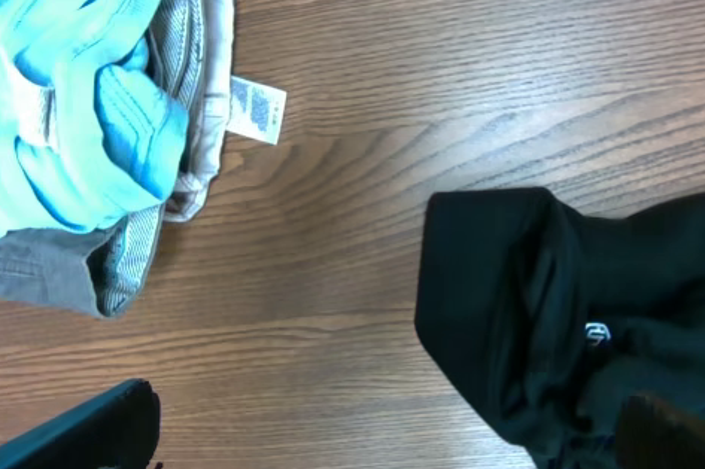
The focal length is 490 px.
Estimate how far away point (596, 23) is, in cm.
30.6
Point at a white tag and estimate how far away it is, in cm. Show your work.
Pixel: (258, 100)
Edge pixels: (246, 136), (262, 85)
Apparent size = sqrt((262 - 246)**2 + (136 - 85)**2) = 53 px
Real size ~ 3.6 cm
Distance from the camera = focal length * real size / apparent size = 490 * 3.6 / 53 = 33.3 cm
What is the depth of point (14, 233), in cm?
27.2
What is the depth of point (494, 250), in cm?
31.5
